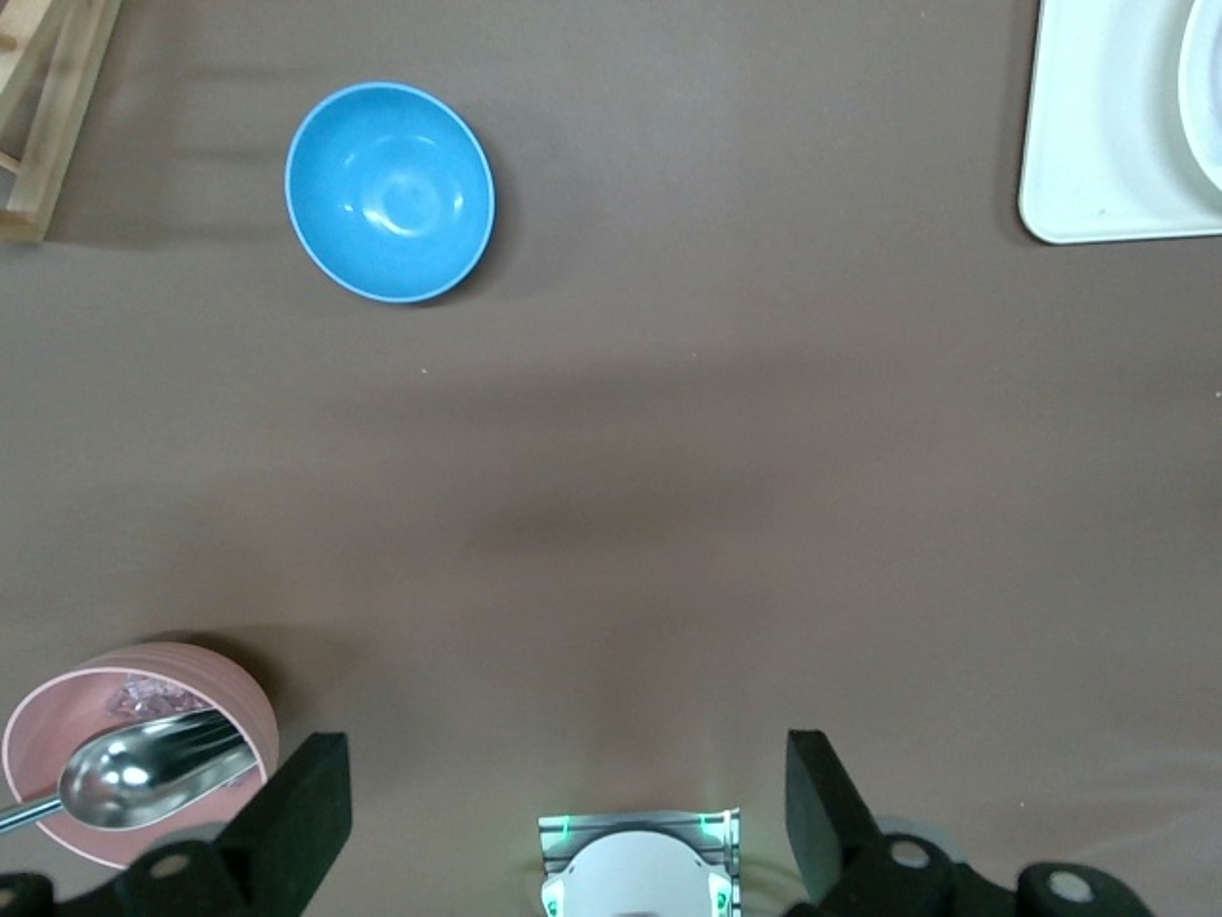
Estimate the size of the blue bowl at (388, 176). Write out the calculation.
Physical size ≈ 13.0 cm
Opposite edges: (301, 236), (478, 147)
Apparent size = √((478 − 301)² + (236 − 147)²) = 198 px
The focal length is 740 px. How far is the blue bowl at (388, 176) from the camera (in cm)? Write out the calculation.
Depth = focal length × physical size / apparent size = 740 × 13.0 / 198 = 48.6 cm
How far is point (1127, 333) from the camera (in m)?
0.560
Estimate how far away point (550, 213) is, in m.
0.527
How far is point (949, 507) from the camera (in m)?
0.603
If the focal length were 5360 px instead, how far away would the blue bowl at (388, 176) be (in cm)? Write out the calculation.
Depth = focal length × physical size / apparent size = 5360 × 13.0 / 198 = 351.9 cm
